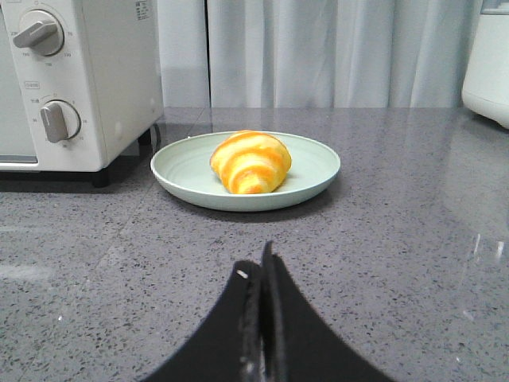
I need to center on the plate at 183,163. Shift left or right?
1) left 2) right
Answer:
1
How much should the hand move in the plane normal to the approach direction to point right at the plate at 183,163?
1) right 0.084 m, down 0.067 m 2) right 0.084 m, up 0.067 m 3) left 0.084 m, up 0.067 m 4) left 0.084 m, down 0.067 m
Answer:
4
